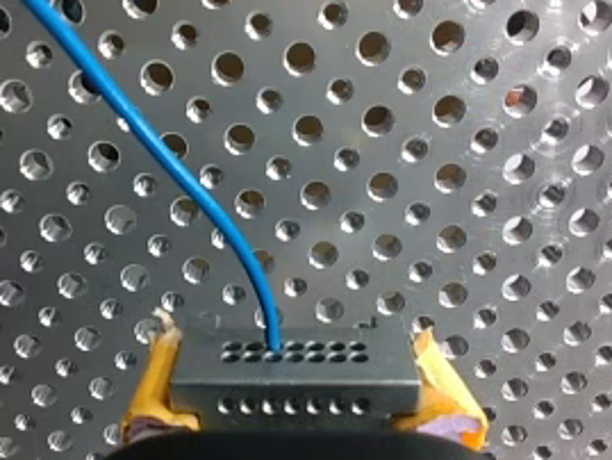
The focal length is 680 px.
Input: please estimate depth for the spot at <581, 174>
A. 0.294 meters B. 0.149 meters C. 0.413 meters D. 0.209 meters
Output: D
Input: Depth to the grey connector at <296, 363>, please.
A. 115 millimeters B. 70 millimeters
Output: A
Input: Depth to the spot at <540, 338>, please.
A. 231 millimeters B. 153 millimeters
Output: A
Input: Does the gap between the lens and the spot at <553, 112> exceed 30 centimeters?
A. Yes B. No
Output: B
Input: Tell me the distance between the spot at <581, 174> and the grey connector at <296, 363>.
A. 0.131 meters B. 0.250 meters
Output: A
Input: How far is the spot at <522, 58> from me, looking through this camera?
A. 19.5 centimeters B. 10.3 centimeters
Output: A
